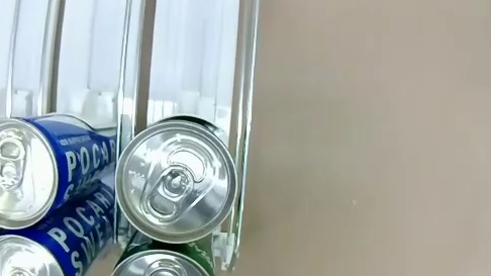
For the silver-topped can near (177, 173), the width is 5.1 cm.
